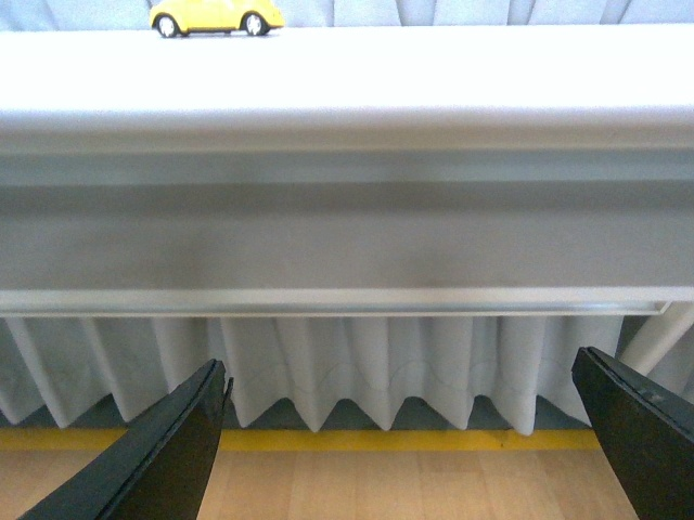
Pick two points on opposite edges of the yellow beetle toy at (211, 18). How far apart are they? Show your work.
Actual span ~ 14.3 cm
Edge pixels: (149, 18), (283, 18)
Apparent span = 283 - 149 = 134 px
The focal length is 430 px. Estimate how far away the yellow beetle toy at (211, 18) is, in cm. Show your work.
Depth = focal length * actual span / apparent span = 430 * 14.3 / 134 = 45.9 cm
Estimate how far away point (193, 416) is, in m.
0.082
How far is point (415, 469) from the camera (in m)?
0.775
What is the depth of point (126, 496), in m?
0.063
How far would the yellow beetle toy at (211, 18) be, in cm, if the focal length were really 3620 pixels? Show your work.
Depth = focal length * actual span / apparent span = 3620 * 14.3 / 134 = 386.3 cm
